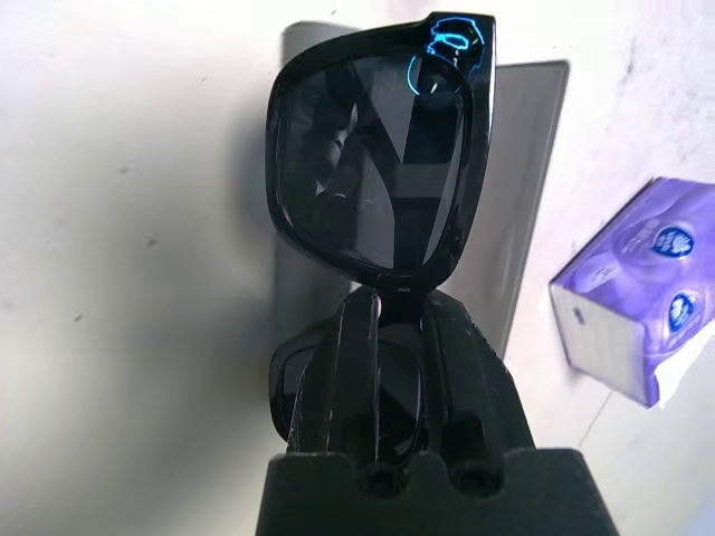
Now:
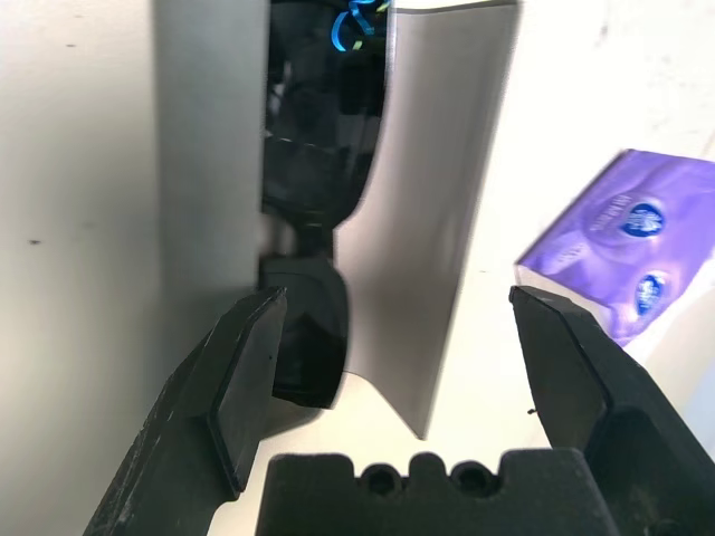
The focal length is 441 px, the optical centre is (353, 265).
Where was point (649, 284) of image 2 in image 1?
[681, 302]
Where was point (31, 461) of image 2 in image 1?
[131, 431]
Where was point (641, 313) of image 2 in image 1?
[673, 330]
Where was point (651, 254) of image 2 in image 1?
[682, 273]
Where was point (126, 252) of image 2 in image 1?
[219, 254]
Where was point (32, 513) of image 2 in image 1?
[127, 478]
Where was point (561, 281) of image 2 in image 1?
[594, 299]
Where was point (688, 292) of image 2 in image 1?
out of view
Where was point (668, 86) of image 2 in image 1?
[696, 118]
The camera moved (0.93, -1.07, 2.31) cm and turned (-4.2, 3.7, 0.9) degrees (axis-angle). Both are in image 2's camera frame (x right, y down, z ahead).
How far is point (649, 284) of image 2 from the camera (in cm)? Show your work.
Same point in image 1: (681, 302)
Lens distortion: small
Without the rotation = (681, 302) rotated by (4.2, -3.7, -0.9) degrees = (638, 264)
Shift in y = 264 - 284 = -20 px
Pixels from centre = 264 - 265 = -1 px
Depth = (focal length × move down - pixels from centre × move ahead) / shift = (441 × (-1.07) - (-1) × 2.31) / (-20) = (-471.87 - (-2.31)) / (-20) = -469.56 / (-20) = 23.5 cm
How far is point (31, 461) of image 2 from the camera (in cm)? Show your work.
Same point in image 1: (131, 431)
Lens distortion: small
Without the rotation = (131, 431) rotated by (4.2, -3.7, -0.9) degrees = (103, 404)
Shift in x = 103 - 31 = 72 px
Pixels from centre = 103 - 353 = -250 px
Depth = (focal length × move right - pixels from centre × move ahead) / shift = (441 × 0.93 - (-250) × 2.31) / 72 = (410.13 - (-577.5)) / 72 = 987.63 / 72 = 13.7 cm
